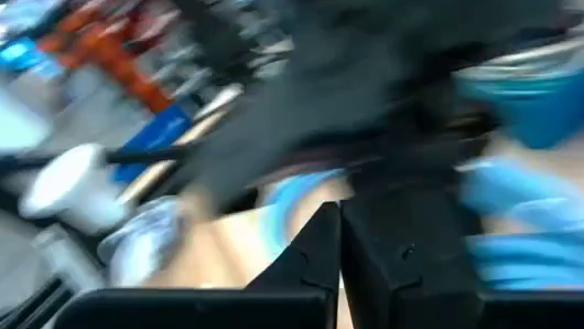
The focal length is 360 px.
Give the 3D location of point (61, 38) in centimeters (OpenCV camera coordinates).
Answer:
(-140.1, -76.7, 216.1)

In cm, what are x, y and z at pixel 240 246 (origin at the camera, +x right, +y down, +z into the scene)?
(-6.0, 9.6, 42.3)

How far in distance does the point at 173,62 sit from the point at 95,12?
0.54 metres

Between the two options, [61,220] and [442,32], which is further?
[61,220]

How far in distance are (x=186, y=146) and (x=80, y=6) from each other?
195.5 cm

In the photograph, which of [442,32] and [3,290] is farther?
[3,290]

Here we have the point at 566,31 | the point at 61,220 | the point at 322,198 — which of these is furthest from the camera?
the point at 61,220

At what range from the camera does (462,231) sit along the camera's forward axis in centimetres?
13.3

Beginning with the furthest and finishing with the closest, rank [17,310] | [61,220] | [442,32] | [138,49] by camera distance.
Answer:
[138,49]
[17,310]
[61,220]
[442,32]

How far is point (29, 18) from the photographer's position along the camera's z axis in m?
2.11

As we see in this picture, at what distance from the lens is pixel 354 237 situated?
81 mm

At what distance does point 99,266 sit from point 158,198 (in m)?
0.13

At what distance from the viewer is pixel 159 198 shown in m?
0.59

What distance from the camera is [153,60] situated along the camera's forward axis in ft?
6.82

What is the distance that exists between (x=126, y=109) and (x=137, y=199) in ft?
7.07

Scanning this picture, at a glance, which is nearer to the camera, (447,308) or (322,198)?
(447,308)

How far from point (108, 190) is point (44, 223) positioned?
13.4 centimetres

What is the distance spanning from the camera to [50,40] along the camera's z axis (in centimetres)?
217.7

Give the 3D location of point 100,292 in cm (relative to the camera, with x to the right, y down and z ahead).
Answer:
(-1.9, 1.2, 3.6)

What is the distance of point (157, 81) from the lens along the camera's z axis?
6.851 feet

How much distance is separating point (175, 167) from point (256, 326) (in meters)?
0.61

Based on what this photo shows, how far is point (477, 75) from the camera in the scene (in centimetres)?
29.9

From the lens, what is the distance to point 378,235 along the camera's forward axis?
79 millimetres
